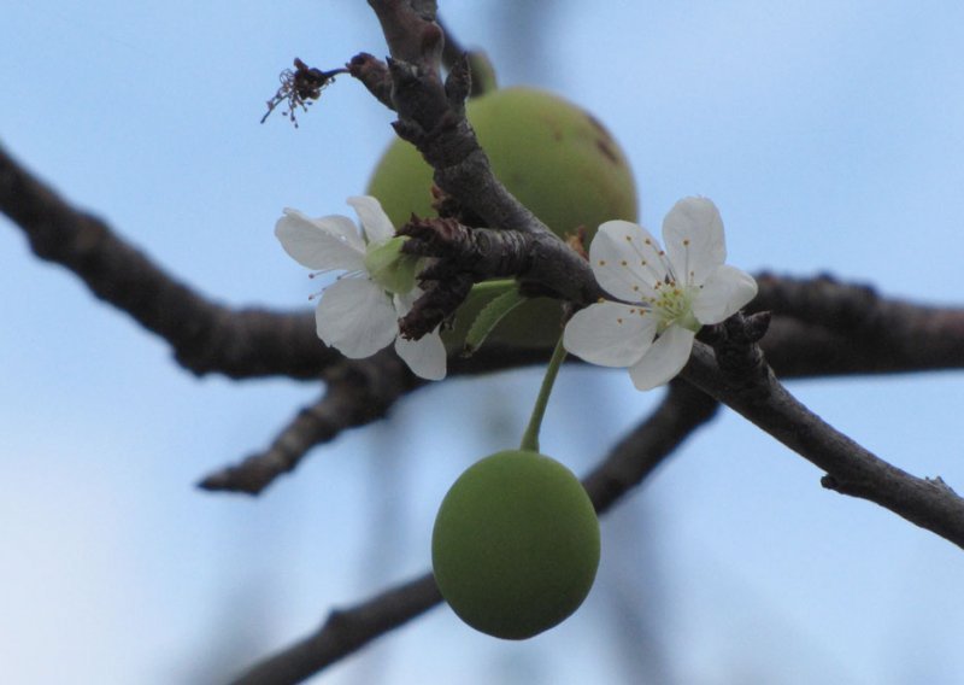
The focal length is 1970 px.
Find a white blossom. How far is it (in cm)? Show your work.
Position in the image: (657, 292)
Edges: (597, 362), (719, 217)
Size in pixels = √((719 − 597)² + (362 − 217)²) = 189 px
True size ≈ 2.2 cm
Distance from the camera = focal length × true size ÷ size in pixels = 1970 × 2.2 ÷ 189 = 22.9 cm
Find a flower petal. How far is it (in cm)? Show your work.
Position in the image: (610, 333)
Edges: (563, 337), (654, 331)
Size in pixels = √((654 − 563)² + (337 − 331)²) = 91 px
True size ≈ 1.1 cm
Distance from the camera = focal length × true size ÷ size in pixels = 1970 × 1.1 ÷ 91 = 23.8 cm
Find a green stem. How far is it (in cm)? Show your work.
Position in the image: (542, 399)
Edges: (527, 450), (560, 335)
Size in pixels = √((560 − 527)² + (450 − 335)²) = 120 px
True size ≈ 1.5 cm
Distance from the camera = focal length × true size ÷ size in pixels = 1970 × 1.5 ÷ 120 = 24.6 cm
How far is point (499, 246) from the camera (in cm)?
21.4
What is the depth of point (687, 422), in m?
0.363
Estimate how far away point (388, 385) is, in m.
0.361
